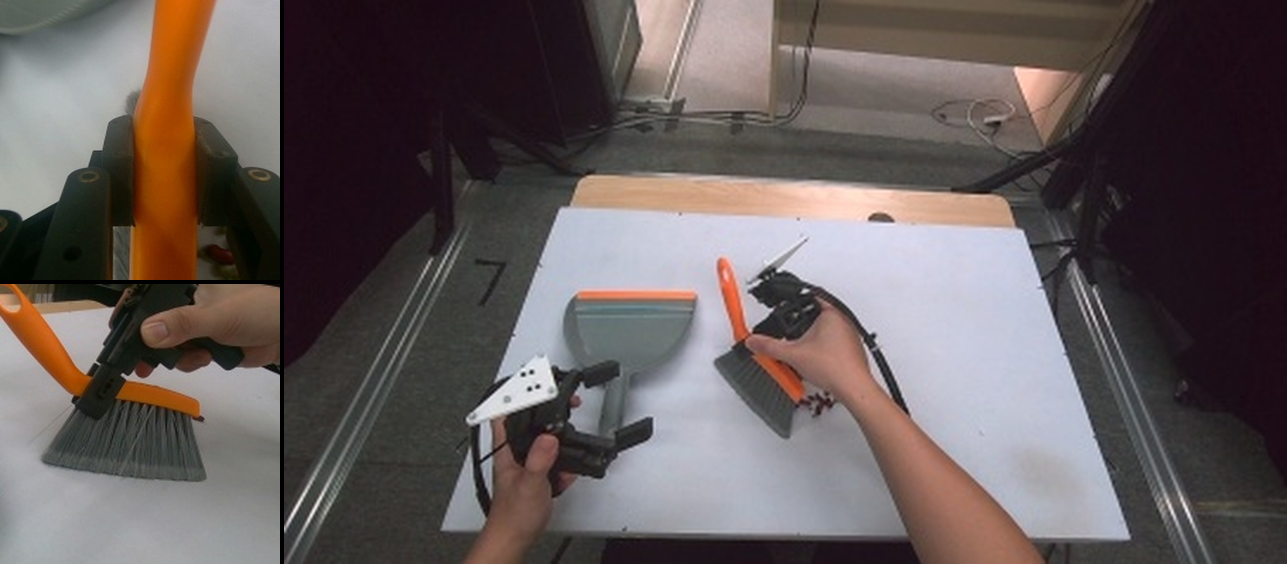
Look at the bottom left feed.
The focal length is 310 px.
Estimate the camera's range to the orange handle seen at 27,323. Reply in plain English. Answer: Along the camera's viewing axis, the orange handle seen at 27,323 is 217mm out.
Give the depth of the surface at 62,437 relative to the camera. Reply in plain English. Answer: The camera sees the surface at 62,437 at a depth of 242mm.
Please tell me the depth of the surface at 20,447 as seen from the camera. Reply in plain English. Answer: The z-distance from the camera to the surface at 20,447 is 247mm.
the depth at the surface at 167,373? Reply in plain English. Answer: Measured from the camera, the surface at 167,373 is 468mm away.
Roughly how far is the surface at 20,338 from the surface at 20,447 in the actual scene? Reply in plain English. Answer: Measured in 3D, the distance from the surface at 20,338 to the surface at 20,447 is 87mm.
Between the surface at 11,386 and the surface at 20,338, which is nearer the lens? Reply in plain English. Answer: The surface at 20,338 and the surface at 11,386 differ in depth, and the closer of them is the surface at 20,338.
